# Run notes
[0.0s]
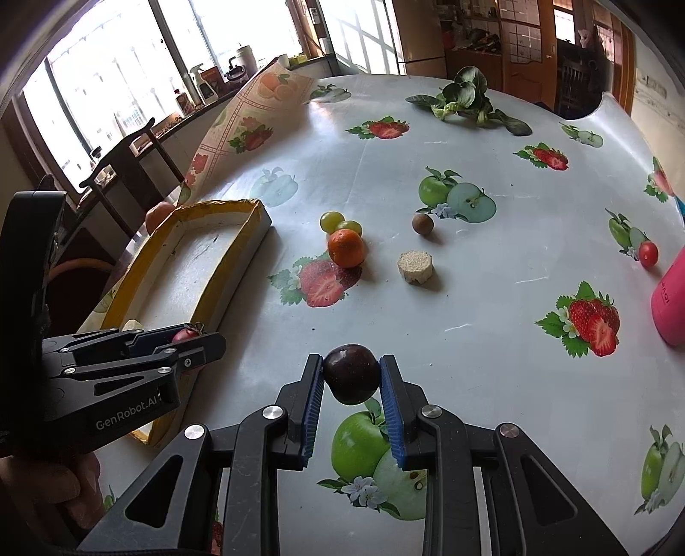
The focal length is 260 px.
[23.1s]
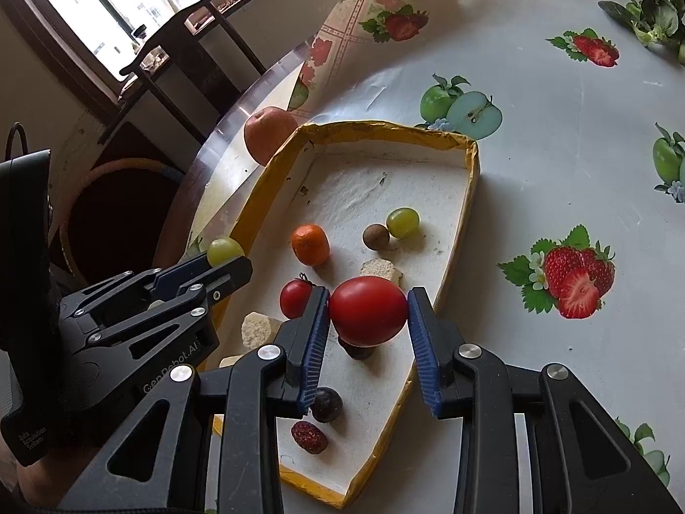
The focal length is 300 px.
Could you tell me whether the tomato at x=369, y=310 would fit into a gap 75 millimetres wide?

Yes

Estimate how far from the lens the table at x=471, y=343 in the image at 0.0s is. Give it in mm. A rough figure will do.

180 millimetres.

